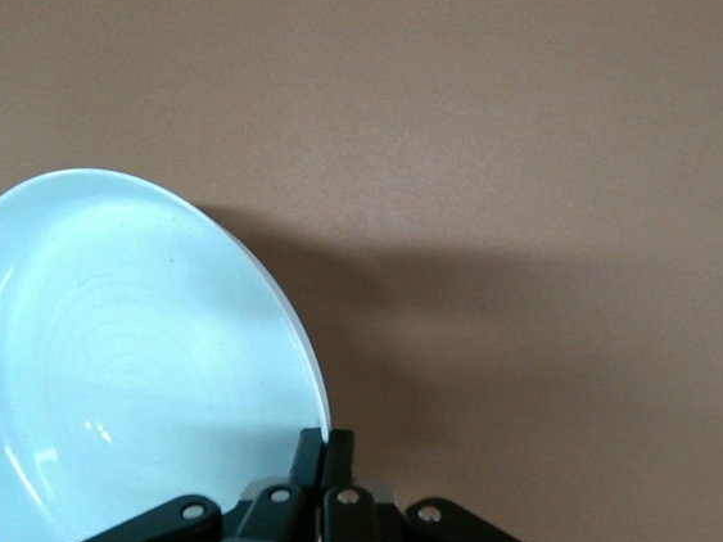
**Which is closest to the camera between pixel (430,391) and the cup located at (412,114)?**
This photo doesn't show any cup.

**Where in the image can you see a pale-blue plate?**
(116,357)

